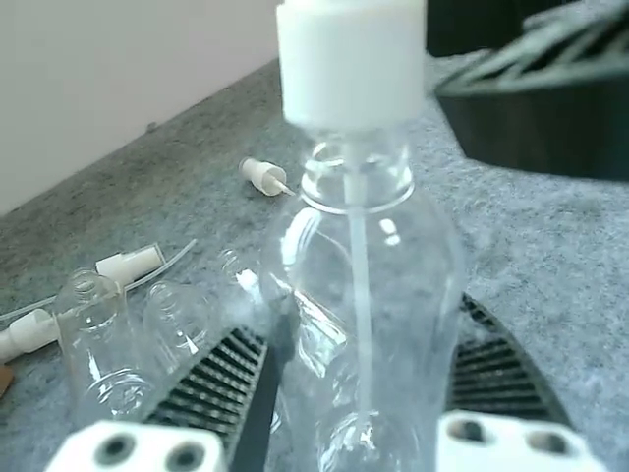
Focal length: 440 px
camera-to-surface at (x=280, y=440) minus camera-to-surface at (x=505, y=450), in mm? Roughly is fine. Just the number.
115
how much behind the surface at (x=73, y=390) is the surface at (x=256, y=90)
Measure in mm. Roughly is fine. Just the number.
237
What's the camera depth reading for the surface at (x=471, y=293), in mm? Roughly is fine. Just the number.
237
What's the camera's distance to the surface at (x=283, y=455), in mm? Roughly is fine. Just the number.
182
